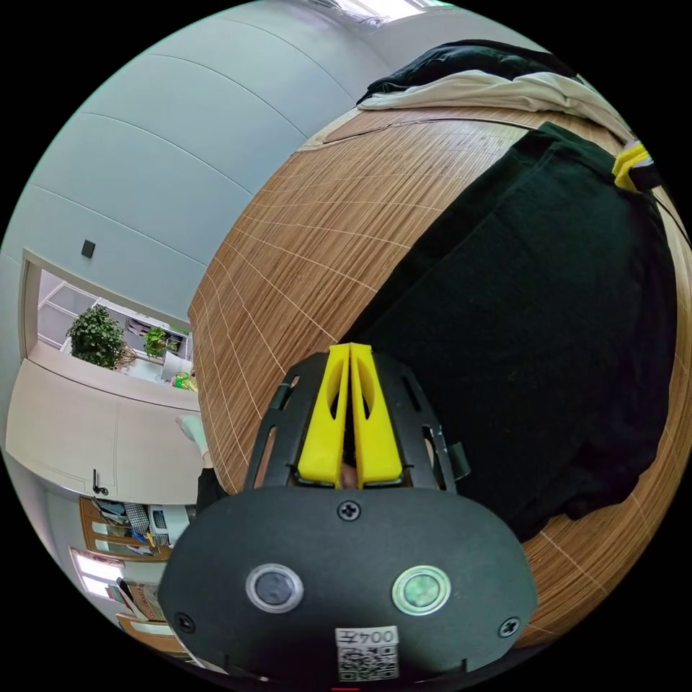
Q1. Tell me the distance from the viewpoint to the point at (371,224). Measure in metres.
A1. Its depth is about 0.252 m.

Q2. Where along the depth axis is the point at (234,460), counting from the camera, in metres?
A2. The point at (234,460) sits about 0.293 m away.

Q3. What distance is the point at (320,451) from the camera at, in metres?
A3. Maybe 0.067 m.

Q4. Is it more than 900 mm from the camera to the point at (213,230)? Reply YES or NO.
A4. YES

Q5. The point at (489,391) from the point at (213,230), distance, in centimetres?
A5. Looks like 176.2 cm.

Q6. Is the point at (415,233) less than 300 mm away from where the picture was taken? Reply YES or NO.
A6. YES

